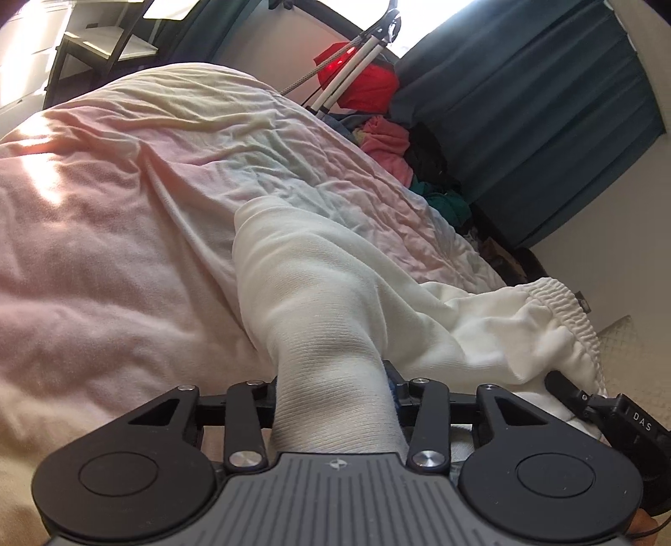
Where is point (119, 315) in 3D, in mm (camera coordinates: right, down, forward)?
(-145, 15, 172)

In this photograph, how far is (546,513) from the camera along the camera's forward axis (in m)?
0.04

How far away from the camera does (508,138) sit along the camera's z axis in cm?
152.3

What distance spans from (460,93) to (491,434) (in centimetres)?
185.5

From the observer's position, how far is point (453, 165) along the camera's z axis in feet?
5.61

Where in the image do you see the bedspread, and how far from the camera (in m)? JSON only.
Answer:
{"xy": [105, 252], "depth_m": 0.181}

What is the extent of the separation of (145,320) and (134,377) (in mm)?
42

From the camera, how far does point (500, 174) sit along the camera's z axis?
1665mm

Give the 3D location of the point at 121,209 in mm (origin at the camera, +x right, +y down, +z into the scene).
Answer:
(-180, -70, 209)

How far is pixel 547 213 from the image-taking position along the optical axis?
6.118 feet

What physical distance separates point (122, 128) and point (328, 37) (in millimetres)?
1564

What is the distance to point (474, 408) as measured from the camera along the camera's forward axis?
0.291 ft

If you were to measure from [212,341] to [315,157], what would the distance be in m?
0.43

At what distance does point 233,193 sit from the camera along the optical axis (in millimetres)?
323

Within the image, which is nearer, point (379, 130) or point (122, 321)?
point (122, 321)

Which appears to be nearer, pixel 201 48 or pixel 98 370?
pixel 98 370

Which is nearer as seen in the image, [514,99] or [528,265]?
[514,99]

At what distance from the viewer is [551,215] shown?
1869mm
